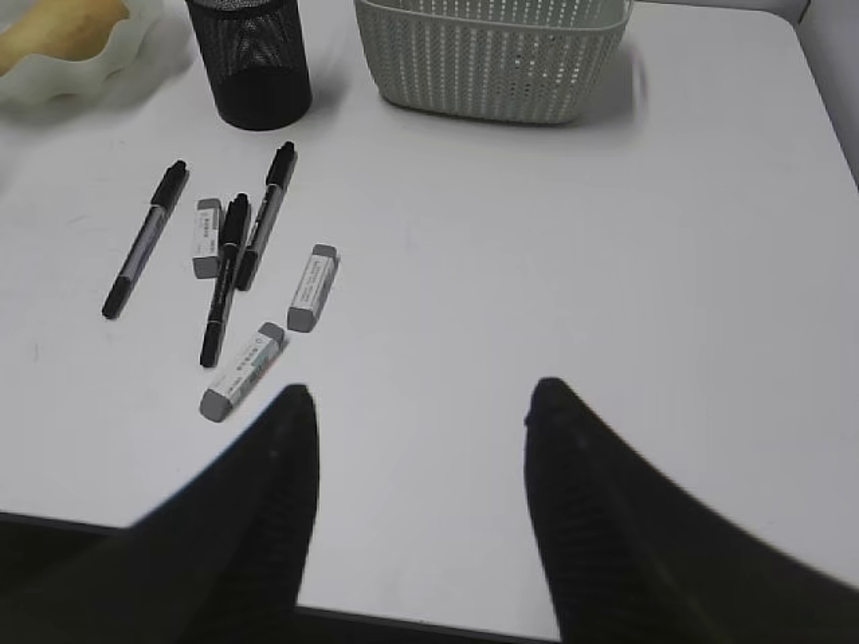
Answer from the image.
To grasp one of the erasers, what opening width is needed (millimeters)? A rough figure will do.
19 mm
Checking: how far is the pen holder at pixel (248, 61) from the pens at pixel (141, 242) (millimeters)? A rough figure will do.
144 mm
